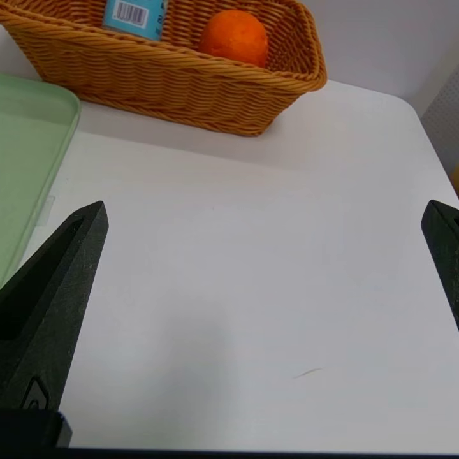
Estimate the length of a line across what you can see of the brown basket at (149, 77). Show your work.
Physical size ≈ 26.4 cm
Edges: (35, 67), (324, 67)
Size in the image = 324 - 35 = 289 px
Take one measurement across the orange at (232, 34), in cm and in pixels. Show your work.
Physical size ≈ 6.3 cm
Edges: (205, 28), (267, 42)
Size in the image = √((267 - 205)² + (42 - 28)²) = 64 px
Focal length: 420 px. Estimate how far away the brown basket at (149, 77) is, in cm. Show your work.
Distance = focal length × physical size / size in the image = 420 × 26.4 / 289 = 38.4 cm
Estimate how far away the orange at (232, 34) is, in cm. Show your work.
Distance = focal length × physical size / size in the image = 420 × 6.3 / 64 = 41.3 cm
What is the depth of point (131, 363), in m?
0.253
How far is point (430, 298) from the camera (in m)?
0.350
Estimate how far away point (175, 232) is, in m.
0.330
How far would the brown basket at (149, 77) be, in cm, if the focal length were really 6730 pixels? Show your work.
Distance = focal length × physical size / size in the image = 6730 × 26.4 / 289 = 614.8 cm
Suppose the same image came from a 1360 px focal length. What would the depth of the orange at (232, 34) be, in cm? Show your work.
Distance = focal length × physical size / size in the image = 1360 × 6.3 / 64 = 133.9 cm
